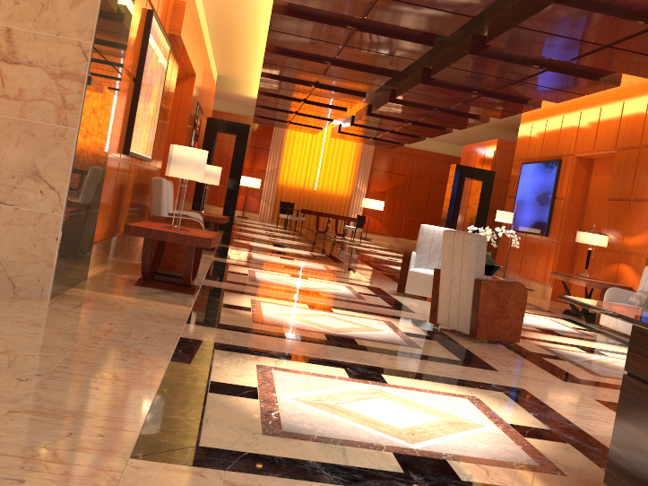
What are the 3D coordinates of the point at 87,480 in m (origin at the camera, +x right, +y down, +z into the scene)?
(-0.74, 0.74, 2.53)

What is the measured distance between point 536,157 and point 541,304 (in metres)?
4.08

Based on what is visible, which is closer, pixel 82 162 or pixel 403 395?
pixel 403 395

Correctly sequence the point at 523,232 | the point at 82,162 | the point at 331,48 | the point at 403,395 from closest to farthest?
the point at 403,395 → the point at 82,162 → the point at 331,48 → the point at 523,232

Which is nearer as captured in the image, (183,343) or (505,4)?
(183,343)

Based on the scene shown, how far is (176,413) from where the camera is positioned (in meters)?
3.39

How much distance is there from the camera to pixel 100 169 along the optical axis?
21.5 feet

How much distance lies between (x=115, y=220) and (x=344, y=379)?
434cm

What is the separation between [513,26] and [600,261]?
506 centimetres

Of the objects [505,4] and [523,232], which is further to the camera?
[523,232]

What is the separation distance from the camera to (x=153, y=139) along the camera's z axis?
9778mm

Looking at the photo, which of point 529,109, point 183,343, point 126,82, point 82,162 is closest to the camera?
point 183,343

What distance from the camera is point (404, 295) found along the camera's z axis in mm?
10401

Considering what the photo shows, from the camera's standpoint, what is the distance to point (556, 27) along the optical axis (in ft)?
27.4

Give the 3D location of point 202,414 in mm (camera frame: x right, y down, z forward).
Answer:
(-522, 736, 3445)

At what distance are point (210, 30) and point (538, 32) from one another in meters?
9.51

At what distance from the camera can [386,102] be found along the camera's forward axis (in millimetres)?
16380

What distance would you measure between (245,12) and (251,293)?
809 cm

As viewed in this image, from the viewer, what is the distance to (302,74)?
14.6 m

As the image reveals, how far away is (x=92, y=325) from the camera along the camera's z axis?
4.96 meters

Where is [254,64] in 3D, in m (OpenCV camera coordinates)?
(-1.76, -4.52, 20.02)

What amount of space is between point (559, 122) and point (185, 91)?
7020mm

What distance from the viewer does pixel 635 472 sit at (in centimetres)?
321
